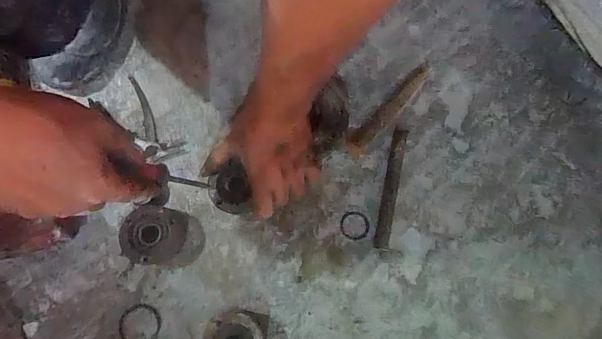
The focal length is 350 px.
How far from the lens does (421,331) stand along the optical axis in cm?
40.2

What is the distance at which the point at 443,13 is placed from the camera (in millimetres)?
489

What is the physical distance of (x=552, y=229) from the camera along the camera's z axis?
41.7 centimetres

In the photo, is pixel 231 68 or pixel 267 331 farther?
pixel 231 68

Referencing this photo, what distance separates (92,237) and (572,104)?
61.0 centimetres

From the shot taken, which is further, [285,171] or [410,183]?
[410,183]

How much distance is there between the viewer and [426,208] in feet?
1.43

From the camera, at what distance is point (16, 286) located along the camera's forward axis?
412mm

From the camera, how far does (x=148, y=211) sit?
41.0 centimetres

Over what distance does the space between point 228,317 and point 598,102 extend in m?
0.49

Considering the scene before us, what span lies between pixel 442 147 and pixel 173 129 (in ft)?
1.14

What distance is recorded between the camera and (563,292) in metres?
0.40

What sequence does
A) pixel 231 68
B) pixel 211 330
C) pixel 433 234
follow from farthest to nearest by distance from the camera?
pixel 231 68 > pixel 433 234 > pixel 211 330

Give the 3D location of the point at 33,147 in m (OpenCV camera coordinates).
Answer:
(-0.157, -0.013, 0.206)

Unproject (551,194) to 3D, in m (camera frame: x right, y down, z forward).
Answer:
(0.305, 0.030, 0.428)

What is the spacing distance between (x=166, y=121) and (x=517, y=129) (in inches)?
17.80

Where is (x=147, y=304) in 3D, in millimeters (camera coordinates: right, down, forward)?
(-179, 158, 412)

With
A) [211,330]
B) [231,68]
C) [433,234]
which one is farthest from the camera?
[231,68]

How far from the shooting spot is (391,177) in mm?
443

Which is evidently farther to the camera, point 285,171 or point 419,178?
point 419,178

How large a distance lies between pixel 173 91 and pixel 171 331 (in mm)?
299

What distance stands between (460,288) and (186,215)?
340mm

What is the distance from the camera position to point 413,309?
1.337 feet
